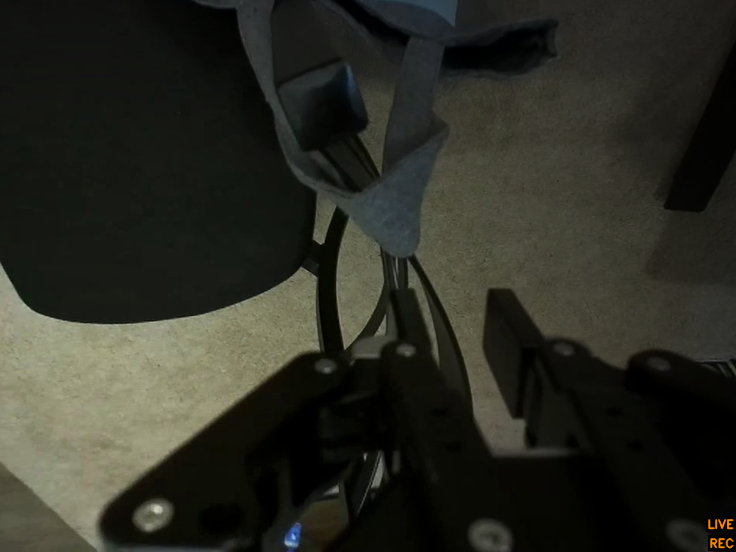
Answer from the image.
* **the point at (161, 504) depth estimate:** 3 inches
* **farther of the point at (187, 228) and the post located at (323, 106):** the point at (187, 228)
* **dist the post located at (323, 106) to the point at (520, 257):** 45 inches
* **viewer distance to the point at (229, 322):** 56 inches
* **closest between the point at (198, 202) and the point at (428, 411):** the point at (428, 411)
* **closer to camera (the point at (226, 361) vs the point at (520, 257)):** the point at (520, 257)
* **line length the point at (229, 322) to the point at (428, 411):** 54 inches
